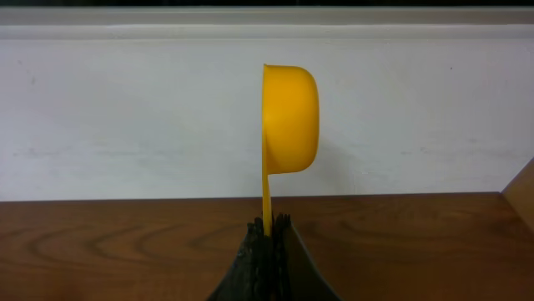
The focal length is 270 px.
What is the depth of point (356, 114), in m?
0.464
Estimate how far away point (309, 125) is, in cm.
10.9
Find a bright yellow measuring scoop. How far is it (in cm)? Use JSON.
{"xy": [289, 116], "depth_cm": 10.7}
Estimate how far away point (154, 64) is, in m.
0.393
